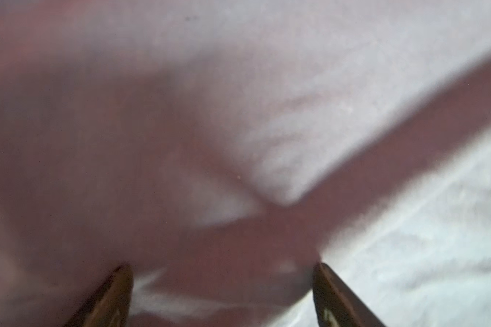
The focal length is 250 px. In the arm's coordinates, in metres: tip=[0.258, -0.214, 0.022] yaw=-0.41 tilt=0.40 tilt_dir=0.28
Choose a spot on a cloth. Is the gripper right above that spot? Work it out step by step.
Cloth: at (182, 99)
Going straight down, the gripper lands at: (217, 261)
Gap right in the image ≈ -0.012 m
Gap up in the image ≈ 0.062 m
Image right, in the arm's axes = (cos(yaw), sin(yaw)) = (cos(-0.41), sin(-0.41)) = (0.917, -0.399)
Image up, in the arm's axes = (-sin(yaw), cos(yaw)) = (0.399, 0.917)
Move = gap right * image right + gap up * image up = -0.012 * (0.917, -0.399) + 0.062 * (0.399, 0.917) = (0.014, 0.062) m
Target = tip + move = (0.258, -0.214) + (0.014, 0.062) = (0.272, -0.152) m
Distance to move = sqrt(0.014^2 + 0.062^2) = 0.064 m
Lined up (within 0.02 m)? 0.064 >= 0.02, so no
